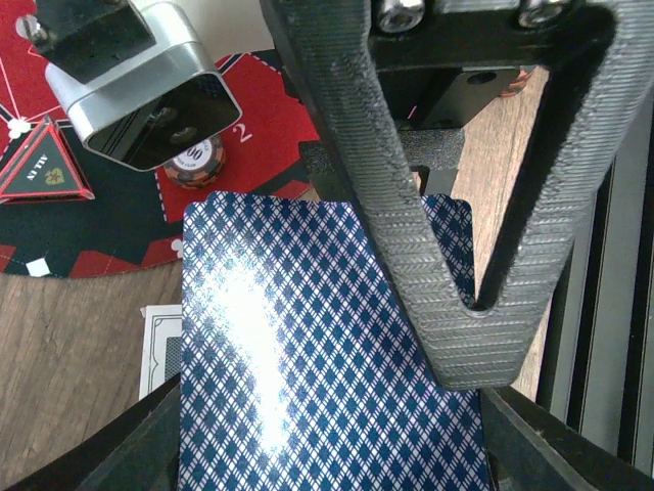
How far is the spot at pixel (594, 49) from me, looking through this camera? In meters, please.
0.061
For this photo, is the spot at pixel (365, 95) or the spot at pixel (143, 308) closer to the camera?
spot at pixel (365, 95)
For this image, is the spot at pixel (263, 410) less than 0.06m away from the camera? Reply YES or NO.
NO
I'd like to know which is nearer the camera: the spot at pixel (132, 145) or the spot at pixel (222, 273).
spot at pixel (222, 273)
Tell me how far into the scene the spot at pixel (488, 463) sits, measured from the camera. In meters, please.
0.077
